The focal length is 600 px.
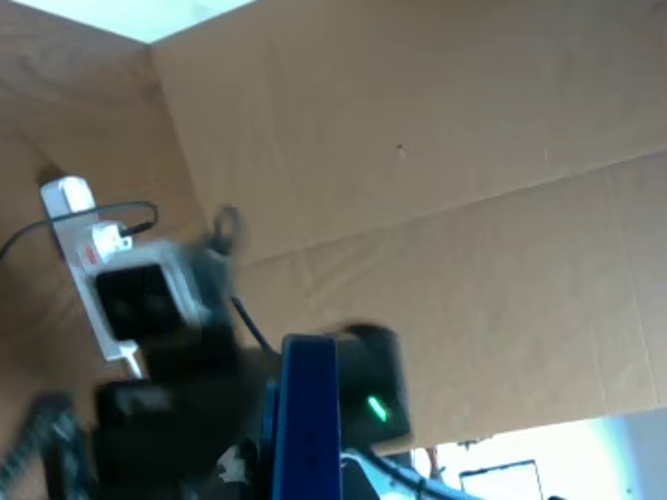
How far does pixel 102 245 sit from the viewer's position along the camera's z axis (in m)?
0.61

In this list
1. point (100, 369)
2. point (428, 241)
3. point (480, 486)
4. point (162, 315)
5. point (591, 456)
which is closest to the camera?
point (162, 315)

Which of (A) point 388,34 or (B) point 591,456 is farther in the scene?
(B) point 591,456

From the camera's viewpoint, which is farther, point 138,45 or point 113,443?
point 138,45

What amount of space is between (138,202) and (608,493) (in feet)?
11.52

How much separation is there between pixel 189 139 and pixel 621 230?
2.301ft

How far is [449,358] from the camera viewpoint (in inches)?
40.10

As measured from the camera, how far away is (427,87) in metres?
0.94

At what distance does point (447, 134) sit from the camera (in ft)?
3.10

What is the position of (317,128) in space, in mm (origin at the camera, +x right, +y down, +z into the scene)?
(-28, -194, 977)

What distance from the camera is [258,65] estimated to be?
3.195 ft

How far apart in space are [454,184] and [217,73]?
16.68 inches

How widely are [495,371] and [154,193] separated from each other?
619 mm

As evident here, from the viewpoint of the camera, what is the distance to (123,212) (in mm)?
782

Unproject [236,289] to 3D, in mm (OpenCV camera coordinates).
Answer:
(-174, 71, 1058)

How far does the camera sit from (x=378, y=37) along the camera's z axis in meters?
0.93

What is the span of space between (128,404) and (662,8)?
35.30 inches

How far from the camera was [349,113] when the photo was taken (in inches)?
37.97

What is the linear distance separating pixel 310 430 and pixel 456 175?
2.989ft

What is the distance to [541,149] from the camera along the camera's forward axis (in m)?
0.93

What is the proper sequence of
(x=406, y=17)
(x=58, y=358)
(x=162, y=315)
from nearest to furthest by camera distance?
(x=162, y=315), (x=58, y=358), (x=406, y=17)

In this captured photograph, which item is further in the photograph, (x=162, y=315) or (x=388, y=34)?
(x=388, y=34)

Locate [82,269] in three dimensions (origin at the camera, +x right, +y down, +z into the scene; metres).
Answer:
(-0.271, 0.021, 0.631)
